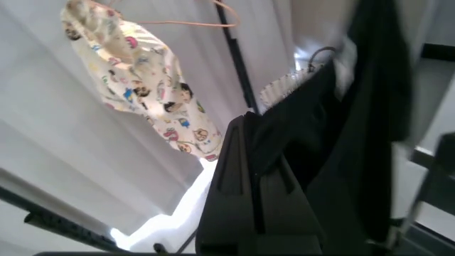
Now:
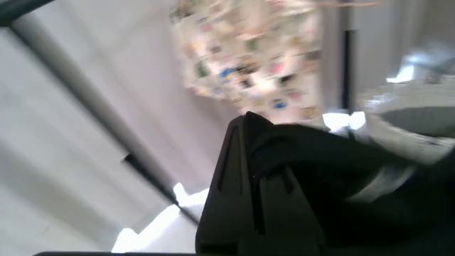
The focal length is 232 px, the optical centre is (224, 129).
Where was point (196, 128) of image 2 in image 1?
[117, 163]
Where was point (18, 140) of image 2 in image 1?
out of view
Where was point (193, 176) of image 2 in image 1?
[128, 214]
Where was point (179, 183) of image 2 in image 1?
[115, 227]
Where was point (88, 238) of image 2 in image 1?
out of view
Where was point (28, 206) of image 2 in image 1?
out of view
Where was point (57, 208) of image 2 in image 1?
out of view
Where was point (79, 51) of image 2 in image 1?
out of view
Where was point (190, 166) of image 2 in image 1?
[122, 204]
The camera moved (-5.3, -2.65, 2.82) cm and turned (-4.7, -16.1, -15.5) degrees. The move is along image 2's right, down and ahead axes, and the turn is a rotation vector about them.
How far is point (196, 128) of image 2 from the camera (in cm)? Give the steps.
Same point in image 1: (117, 163)
Lens distortion: small
With the camera's turn undone = (117, 163) rotated by (4.7, 16.1, 15.5) degrees = (186, 123)
Parallax in x = 186 - 196 = -10 px
Pixels from centre = 186 - 224 = -38 px
Depth = (focal length · move right - pixels from centre · move ahead) / parallax = (232 · (-5.3) - (-38) · 2.82) / (-10) = (-1229.6 - (-107.16)) / (-10) = -1122.44 / (-10) = 112.2 cm
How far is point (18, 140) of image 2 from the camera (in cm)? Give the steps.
Same point in image 1: out of view, so can't triangulate
Estimated depth ≈ 86.6 cm
